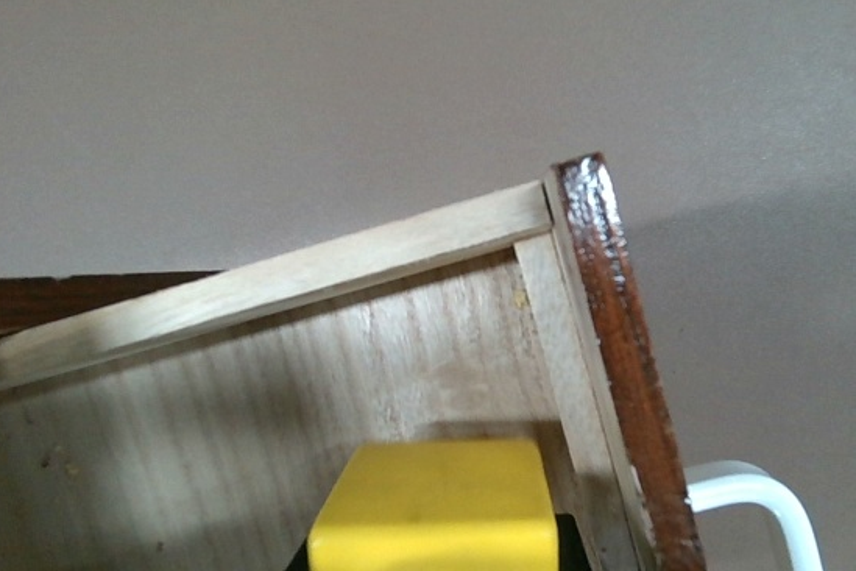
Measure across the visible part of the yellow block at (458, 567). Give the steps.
True span: about 4.7 cm
Edges: (312, 567), (557, 567)
Apparent span = 557 - 312 = 245 px
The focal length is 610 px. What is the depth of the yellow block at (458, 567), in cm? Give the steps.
Depth = focal length * true span / apparent span = 610 * 4.7 / 245 = 11.7 cm
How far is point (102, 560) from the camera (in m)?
0.185
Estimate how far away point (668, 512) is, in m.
0.118
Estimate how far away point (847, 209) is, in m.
0.273
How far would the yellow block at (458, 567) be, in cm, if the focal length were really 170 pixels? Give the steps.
Depth = focal length * true span / apparent span = 170 * 4.7 / 245 = 3.3 cm
